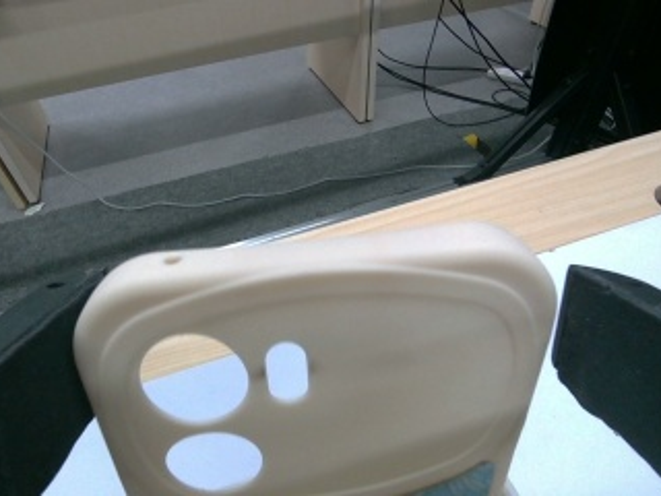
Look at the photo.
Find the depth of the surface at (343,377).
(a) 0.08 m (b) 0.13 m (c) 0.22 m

(a) 0.08 m

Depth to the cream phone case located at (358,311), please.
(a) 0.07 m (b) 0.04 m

(a) 0.07 m

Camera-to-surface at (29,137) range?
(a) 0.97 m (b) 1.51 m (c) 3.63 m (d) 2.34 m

(b) 1.51 m

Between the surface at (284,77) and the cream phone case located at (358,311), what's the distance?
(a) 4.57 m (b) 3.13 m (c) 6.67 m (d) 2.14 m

(d) 2.14 m

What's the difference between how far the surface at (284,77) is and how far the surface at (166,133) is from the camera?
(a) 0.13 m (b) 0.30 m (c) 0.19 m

(b) 0.30 m

